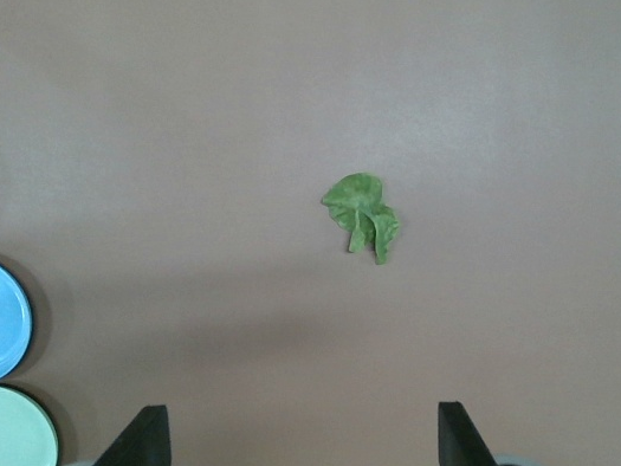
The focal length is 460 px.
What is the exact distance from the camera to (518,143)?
0.615 metres

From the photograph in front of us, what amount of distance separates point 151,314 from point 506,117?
0.577 metres

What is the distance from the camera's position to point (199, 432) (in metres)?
0.695

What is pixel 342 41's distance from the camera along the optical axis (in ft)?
2.044

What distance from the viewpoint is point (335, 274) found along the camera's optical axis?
0.654 m

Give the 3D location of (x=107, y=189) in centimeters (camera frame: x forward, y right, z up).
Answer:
(67.1, -29.1, 6.2)

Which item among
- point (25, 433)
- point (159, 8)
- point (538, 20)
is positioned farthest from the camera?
point (25, 433)

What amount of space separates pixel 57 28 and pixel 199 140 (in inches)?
9.77

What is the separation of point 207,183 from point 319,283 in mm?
213

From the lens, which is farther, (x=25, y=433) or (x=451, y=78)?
(x=25, y=433)

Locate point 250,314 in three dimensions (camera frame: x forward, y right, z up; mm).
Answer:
(670, -87, -118)

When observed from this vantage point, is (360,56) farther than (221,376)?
No

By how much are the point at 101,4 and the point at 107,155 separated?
20.5 cm

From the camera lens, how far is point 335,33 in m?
0.623

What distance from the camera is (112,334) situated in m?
0.691

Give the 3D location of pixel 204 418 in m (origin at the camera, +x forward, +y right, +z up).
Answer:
(0.692, -0.160, -0.280)

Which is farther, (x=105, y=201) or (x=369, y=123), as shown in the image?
(x=105, y=201)

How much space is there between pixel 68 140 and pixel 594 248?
29.96 inches

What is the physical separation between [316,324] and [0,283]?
18.22 inches

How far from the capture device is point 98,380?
0.701 meters

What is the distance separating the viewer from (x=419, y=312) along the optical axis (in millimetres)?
649

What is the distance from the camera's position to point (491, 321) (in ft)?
2.104

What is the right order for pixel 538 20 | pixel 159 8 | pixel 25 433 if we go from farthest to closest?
pixel 25 433 → pixel 159 8 → pixel 538 20
